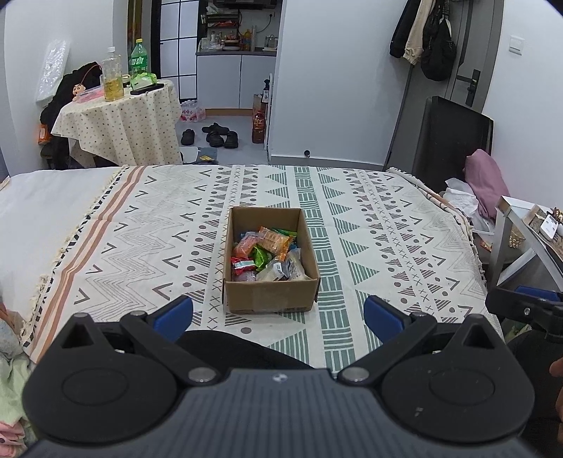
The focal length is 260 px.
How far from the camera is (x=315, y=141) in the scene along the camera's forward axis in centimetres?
180.5

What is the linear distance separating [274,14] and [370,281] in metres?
3.246

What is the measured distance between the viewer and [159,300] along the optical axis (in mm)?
451

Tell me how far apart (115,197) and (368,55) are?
5.486 ft

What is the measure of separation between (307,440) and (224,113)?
120.49 inches

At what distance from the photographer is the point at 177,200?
0.713 meters

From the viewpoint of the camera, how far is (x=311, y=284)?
40.3 cm

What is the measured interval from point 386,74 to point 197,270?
1745mm

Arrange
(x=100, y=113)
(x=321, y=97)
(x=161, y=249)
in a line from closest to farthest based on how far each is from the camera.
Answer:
(x=161, y=249)
(x=100, y=113)
(x=321, y=97)

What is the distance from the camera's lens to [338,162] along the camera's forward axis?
188.2cm

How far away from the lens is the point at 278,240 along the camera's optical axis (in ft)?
1.581

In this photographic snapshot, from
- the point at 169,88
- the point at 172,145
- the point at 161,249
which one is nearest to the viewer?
the point at 161,249

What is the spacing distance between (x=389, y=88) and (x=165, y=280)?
1822mm

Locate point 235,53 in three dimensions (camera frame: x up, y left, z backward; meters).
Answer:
(1.895, 0.456, -2.252)

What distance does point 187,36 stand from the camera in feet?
7.807

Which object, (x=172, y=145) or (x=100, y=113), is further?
(x=172, y=145)

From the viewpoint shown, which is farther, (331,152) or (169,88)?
(331,152)

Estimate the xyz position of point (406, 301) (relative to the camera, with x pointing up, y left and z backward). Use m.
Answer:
(-0.141, -0.268, -0.492)

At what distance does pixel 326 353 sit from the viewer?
0.406 metres

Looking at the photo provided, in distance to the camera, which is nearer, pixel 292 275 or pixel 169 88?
pixel 292 275

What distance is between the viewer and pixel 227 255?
43.6cm

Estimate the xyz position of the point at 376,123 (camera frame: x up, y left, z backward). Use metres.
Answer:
(0.811, -0.714, -1.705)

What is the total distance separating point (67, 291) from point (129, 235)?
0.718 ft
